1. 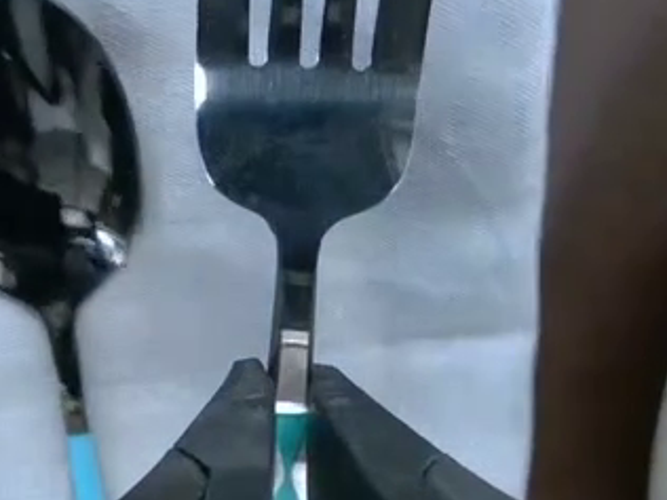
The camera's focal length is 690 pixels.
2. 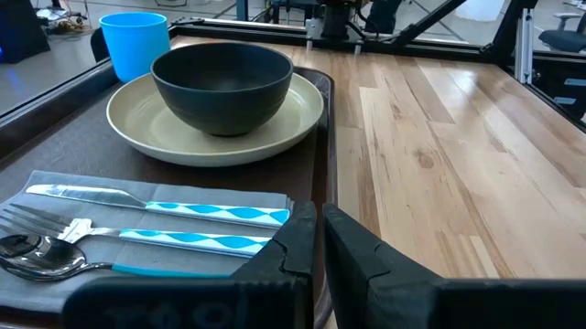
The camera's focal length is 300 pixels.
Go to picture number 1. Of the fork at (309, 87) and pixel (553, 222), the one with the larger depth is pixel (553, 222).
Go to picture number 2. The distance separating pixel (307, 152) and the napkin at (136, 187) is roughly 17.3cm.
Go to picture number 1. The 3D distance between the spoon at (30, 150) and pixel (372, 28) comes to 5.5cm.
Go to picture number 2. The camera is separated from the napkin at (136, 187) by 26.6cm.
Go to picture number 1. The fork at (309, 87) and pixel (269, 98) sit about 0.6cm from each other.
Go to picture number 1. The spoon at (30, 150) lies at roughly 10.2cm from the camera.
